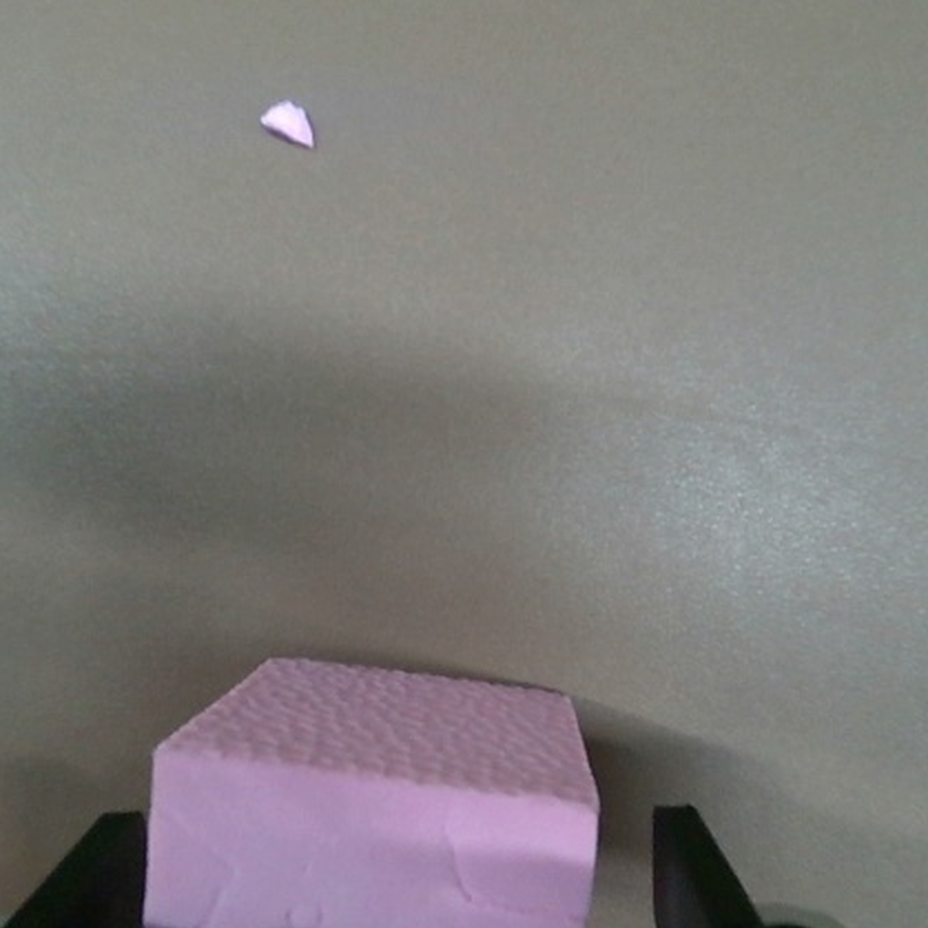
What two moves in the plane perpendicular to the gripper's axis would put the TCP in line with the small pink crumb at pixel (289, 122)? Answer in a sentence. The move is 22 mm left and 133 mm up.
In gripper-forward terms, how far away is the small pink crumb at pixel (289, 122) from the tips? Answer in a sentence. That'd be 17 mm.
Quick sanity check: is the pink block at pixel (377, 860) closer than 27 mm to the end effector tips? no
